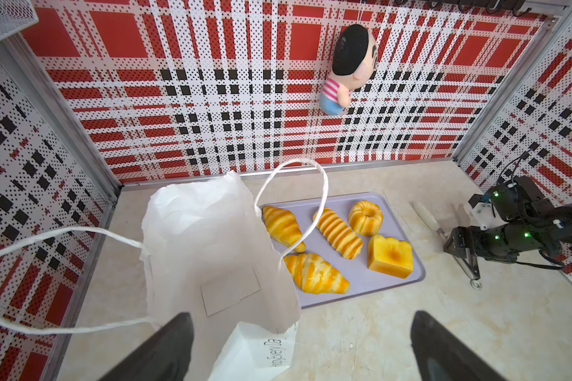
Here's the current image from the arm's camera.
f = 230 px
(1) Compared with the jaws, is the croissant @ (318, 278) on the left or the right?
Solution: right
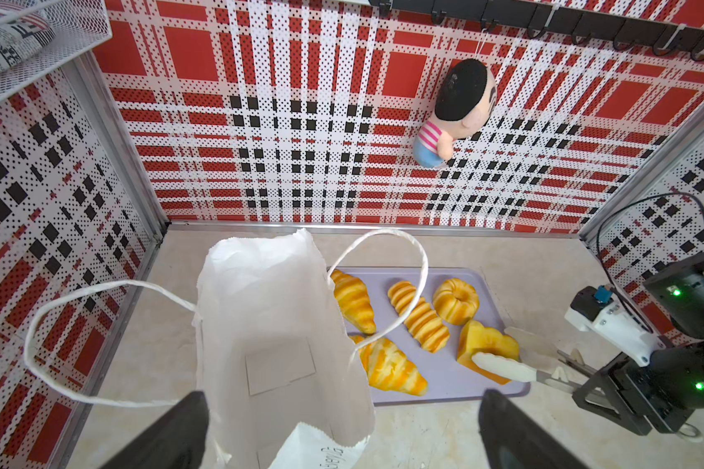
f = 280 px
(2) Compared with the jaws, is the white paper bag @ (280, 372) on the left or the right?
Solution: left
